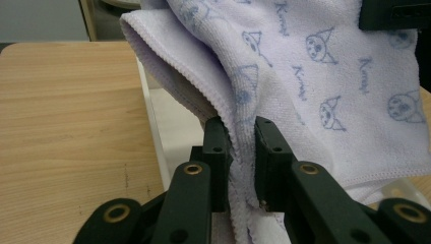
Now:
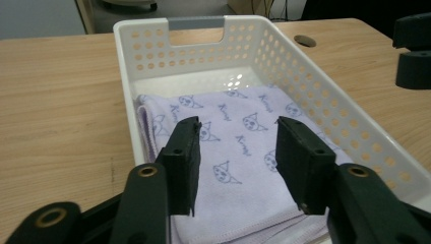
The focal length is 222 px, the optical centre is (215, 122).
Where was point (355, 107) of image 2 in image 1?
hidden
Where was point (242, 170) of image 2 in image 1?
hidden
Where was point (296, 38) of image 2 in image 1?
hidden
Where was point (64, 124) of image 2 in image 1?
[79, 129]
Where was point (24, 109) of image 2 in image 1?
[41, 112]
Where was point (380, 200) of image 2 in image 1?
on the gripper
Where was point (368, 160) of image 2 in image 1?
hidden
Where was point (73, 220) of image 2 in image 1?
on the gripper
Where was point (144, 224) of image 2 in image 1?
on the gripper
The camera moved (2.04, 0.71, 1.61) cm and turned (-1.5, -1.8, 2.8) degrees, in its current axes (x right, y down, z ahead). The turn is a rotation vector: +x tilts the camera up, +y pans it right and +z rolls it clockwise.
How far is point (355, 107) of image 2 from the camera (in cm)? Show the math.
Match in image 1: hidden, so can't triangulate
Depth by eye ≈ 21.5 cm
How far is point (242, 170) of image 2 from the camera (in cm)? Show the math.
Match in image 1: hidden, so can't triangulate
Depth by eye ≈ 21.2 cm
